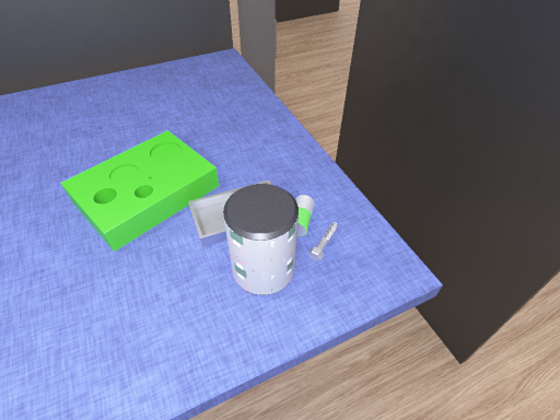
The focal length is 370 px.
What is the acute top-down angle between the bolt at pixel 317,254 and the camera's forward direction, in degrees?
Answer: 30
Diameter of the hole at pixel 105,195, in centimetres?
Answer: 2.8
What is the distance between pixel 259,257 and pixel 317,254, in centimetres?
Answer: 10.2
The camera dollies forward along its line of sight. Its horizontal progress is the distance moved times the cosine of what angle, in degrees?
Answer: 48
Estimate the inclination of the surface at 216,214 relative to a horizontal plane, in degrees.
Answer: 0
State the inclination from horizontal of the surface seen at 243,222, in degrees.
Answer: 1
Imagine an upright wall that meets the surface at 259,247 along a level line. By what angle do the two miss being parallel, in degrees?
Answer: 0
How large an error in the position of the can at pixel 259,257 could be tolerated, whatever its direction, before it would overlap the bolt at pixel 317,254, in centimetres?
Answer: 1.9
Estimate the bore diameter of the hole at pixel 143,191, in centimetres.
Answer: 2.4
